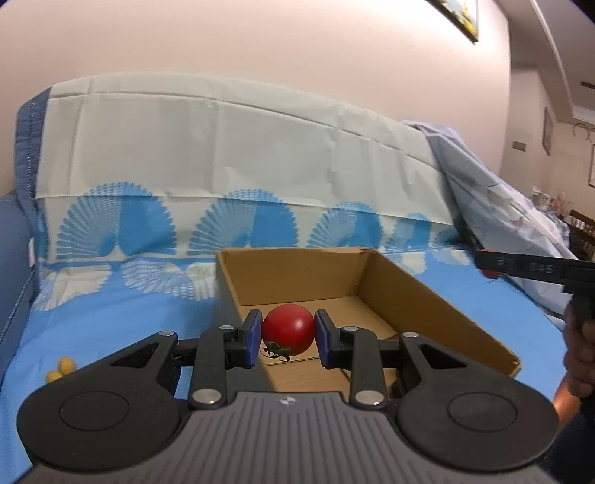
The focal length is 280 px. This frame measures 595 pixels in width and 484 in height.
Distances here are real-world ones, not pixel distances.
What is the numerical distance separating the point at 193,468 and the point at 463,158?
44.81 inches

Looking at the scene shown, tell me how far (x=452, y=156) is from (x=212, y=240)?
0.915m

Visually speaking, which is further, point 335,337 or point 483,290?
point 483,290

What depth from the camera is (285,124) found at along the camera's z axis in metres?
0.629

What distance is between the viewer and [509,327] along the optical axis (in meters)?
0.516

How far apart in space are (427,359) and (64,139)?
653 mm

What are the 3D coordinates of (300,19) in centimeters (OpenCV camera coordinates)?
(3.5, -73.8, 65.8)

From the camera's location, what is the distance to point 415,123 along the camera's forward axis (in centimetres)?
94.2

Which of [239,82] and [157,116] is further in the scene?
[239,82]

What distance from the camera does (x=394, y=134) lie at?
0.806m

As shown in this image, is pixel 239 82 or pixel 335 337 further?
pixel 239 82

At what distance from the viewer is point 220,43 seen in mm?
597

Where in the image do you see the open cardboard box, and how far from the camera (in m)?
[427,294], 0.382 m

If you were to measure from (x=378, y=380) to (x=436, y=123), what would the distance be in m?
1.356

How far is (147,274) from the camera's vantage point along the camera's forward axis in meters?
0.516

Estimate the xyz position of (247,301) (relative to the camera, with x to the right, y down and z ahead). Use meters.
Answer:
(-0.069, 0.084, 0.447)

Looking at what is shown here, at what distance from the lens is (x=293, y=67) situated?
71.7 centimetres

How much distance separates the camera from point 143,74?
1.484 feet
